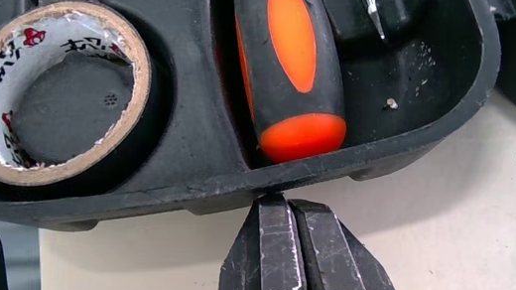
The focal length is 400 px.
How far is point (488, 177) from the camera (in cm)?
12.3
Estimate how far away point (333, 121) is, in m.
0.103
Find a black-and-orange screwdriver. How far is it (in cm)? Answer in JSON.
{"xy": [290, 65], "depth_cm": 10.4}
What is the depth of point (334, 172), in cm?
9.6
